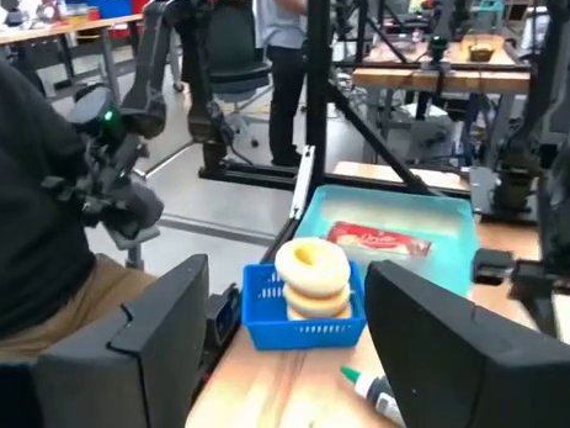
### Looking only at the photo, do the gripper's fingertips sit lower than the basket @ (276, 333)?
No.

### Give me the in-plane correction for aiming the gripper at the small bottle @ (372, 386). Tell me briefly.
Go 0.117 metres to the right and 0.271 metres down.

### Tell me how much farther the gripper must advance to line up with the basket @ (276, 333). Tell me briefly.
About 0.296 metres.

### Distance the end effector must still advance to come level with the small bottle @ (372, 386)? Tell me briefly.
Approx. 0.231 metres.

